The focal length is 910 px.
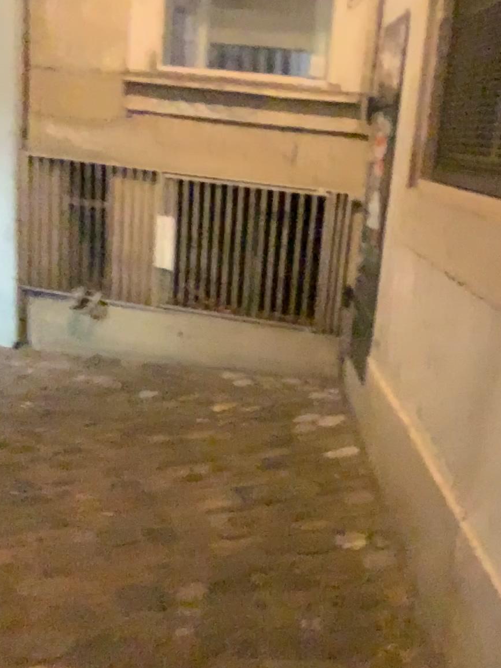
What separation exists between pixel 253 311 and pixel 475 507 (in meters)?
2.37

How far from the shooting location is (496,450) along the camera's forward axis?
1.60 metres

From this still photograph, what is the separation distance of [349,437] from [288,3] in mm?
1884

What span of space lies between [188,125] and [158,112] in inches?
5.8

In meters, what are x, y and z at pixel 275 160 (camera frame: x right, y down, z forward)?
(0.10, -0.72, 3.83)

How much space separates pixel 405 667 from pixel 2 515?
1.19 meters

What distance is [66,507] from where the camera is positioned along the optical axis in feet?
8.50

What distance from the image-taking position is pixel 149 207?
13.4 feet

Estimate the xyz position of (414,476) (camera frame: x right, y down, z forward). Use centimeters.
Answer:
(39, 34, 215)

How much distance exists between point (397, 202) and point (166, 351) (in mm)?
1609

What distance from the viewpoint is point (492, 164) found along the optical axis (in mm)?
2025

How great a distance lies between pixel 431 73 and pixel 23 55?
7.07ft

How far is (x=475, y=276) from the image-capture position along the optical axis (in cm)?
183

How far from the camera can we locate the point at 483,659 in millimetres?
1495

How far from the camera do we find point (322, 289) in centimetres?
386

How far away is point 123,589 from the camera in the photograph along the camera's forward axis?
7.08ft

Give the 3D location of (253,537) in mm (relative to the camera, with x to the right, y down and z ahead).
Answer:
(8, 554, 2461)

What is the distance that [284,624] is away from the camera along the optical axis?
2.05 meters
